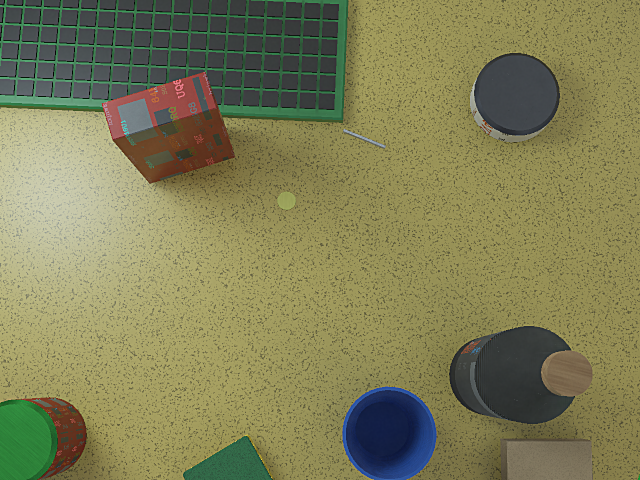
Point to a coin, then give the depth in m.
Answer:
(286,200), 0.934 m

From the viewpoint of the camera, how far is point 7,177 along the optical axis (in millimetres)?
940

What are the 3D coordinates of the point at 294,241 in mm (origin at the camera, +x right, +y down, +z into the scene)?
(-25, 2, 930)

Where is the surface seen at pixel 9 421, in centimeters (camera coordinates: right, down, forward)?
(-26.5, 15.5, 79.5)

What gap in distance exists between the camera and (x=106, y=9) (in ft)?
3.120

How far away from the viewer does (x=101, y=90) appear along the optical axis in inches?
36.85

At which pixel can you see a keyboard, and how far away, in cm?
[174,43], 94.3 cm

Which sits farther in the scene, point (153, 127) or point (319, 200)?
point (319, 200)

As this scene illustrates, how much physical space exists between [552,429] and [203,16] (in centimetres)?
53.9

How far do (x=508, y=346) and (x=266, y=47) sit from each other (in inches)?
16.22

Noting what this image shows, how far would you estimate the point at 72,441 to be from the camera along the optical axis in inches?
33.28

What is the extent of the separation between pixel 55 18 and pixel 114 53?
0.235 feet

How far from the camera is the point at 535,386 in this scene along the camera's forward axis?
657 mm

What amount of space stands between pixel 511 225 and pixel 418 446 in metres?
0.243

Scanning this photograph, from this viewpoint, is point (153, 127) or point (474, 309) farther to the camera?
point (474, 309)

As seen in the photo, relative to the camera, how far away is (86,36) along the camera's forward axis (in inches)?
37.18

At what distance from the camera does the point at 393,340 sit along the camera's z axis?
3.004 ft

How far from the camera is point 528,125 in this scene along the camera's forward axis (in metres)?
0.912
